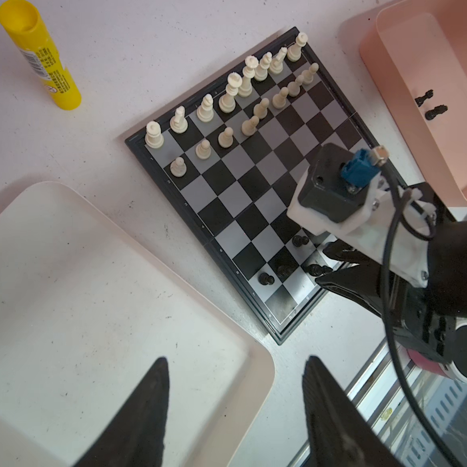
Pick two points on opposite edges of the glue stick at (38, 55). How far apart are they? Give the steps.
True size ≈ 2.4 cm
Opposite edges: (28, 63), (55, 44)
Size in pixels = √((55 - 28)² + (63 - 44)²) = 33 px
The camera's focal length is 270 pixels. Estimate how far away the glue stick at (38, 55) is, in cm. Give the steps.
Depth = focal length × true size / size in pixels = 270 × 2.4 / 33 = 19.6 cm
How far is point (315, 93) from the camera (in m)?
0.328
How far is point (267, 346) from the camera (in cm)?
29.4
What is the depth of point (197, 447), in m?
0.262
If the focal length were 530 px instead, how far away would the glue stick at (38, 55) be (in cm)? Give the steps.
Depth = focal length × true size / size in pixels = 530 × 2.4 / 33 = 38.5 cm
